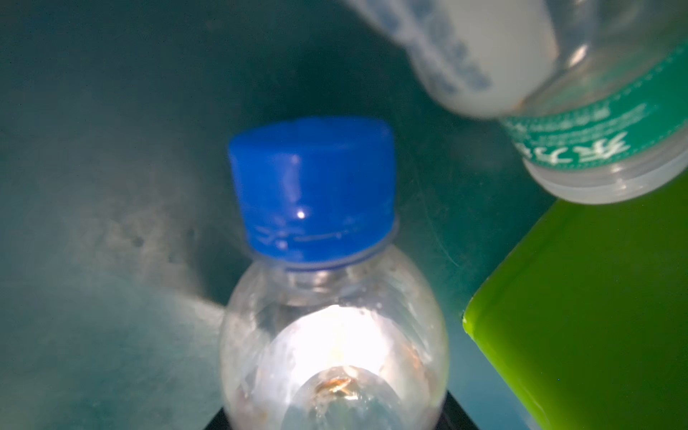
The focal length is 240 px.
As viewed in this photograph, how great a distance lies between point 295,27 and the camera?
61mm

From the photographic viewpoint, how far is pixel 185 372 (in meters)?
0.103

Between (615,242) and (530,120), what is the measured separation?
0.079 meters

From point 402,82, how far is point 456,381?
198 millimetres

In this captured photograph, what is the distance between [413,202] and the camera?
96mm

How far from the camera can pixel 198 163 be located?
0.069 meters

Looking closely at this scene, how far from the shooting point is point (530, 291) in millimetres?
118

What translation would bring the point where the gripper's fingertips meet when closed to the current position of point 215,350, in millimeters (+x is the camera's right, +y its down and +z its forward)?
(-52, -6, 8)

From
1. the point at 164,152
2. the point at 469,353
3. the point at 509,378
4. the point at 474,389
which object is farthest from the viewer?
the point at 474,389

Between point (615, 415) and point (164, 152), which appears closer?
point (164, 152)

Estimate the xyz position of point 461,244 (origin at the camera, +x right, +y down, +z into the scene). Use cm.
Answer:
(5.9, 0.4, 11.6)

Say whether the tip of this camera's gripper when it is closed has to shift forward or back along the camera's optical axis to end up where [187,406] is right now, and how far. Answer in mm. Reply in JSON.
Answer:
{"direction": "forward", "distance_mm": 19}

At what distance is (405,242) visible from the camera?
105 mm

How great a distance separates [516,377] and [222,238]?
142mm

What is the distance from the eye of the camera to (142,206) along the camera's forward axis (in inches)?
2.73

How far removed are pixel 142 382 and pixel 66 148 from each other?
3.46 inches

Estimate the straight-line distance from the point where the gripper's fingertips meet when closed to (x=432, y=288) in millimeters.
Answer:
62

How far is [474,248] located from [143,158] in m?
0.133

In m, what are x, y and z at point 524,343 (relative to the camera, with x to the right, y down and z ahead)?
(0.087, 0.047, 0.113)

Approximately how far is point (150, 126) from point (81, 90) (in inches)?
0.53

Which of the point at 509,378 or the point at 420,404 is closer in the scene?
the point at 420,404

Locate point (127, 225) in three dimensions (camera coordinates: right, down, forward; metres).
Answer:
(-0.062, -0.003, 0.071)

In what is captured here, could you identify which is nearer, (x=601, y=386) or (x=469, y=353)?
(x=601, y=386)

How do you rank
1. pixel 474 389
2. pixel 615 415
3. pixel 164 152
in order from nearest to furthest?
pixel 164 152 → pixel 615 415 → pixel 474 389

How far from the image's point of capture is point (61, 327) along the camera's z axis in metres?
0.079

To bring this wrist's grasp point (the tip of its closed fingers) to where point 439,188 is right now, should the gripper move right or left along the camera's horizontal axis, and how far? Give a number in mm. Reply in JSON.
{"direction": "right", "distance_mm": 41}

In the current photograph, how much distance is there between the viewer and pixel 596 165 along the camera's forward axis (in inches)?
2.58
